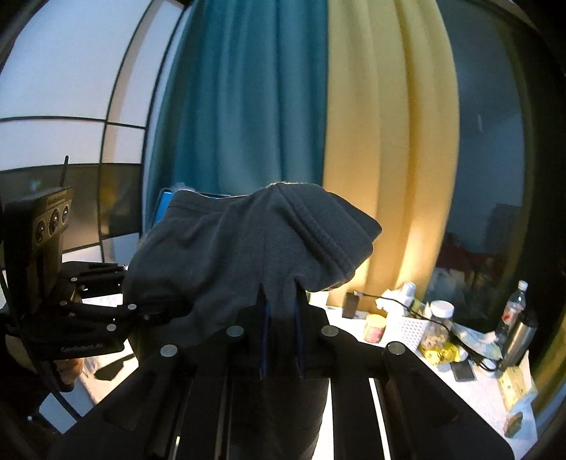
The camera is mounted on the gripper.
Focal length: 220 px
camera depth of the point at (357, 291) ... 56.5 cm
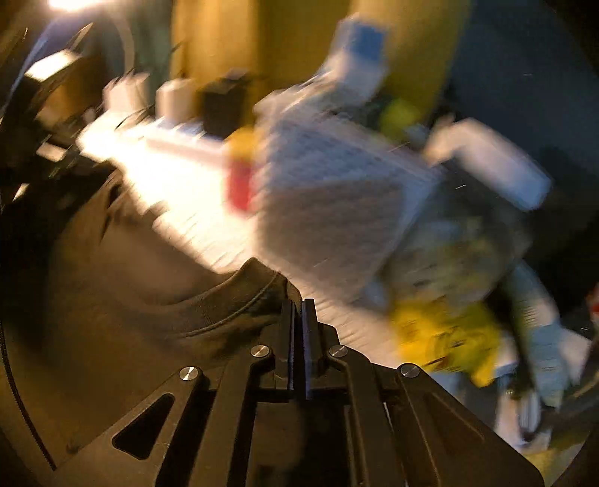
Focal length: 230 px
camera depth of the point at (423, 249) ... 11.8 cm
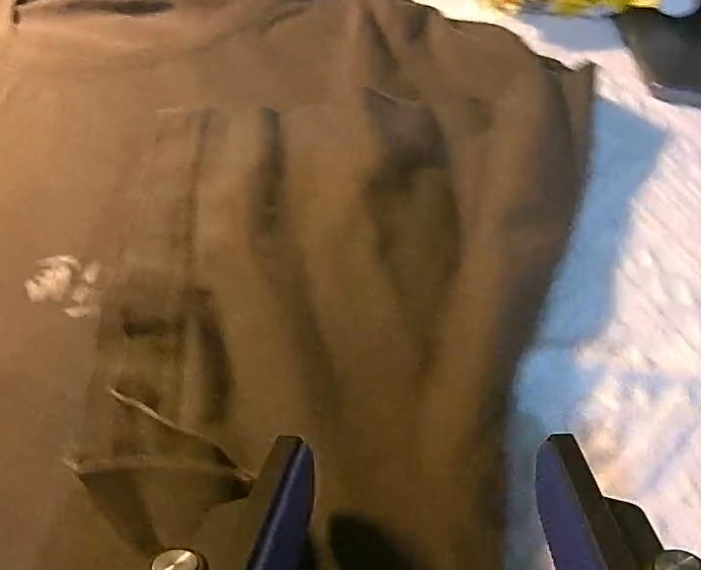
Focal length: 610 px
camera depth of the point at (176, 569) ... 7.5 cm
